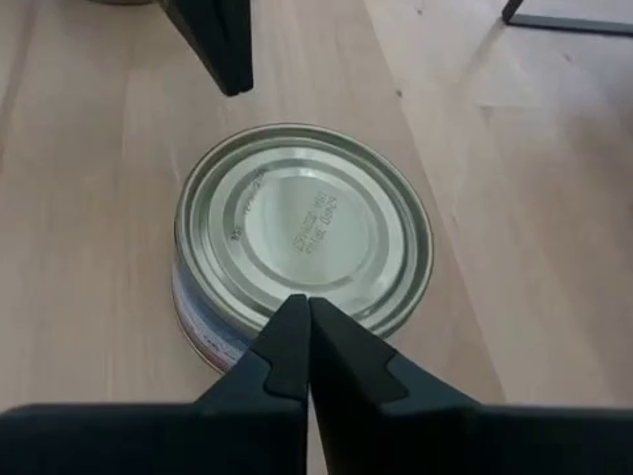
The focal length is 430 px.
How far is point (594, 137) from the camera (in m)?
0.240
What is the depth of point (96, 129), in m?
0.186
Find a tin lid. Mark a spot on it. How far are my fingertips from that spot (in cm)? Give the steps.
Where the fingertips would meet: at (312, 313), depth ≈ 10.9 cm
Tin lid: at (302, 218), depth ≈ 12.8 cm
Ahead = object depth − fingertip depth = 12.8 − 10.9 = 1.9 cm
Right of the fingertips ≈ -0.1 cm
Down from the fingertips ≈ -2.5 cm
Total distance = √(ahead² + right² + down²) = √(1.9² + (-0.1)² + (-2.5)²) = 3.1 cm
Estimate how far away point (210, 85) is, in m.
0.211
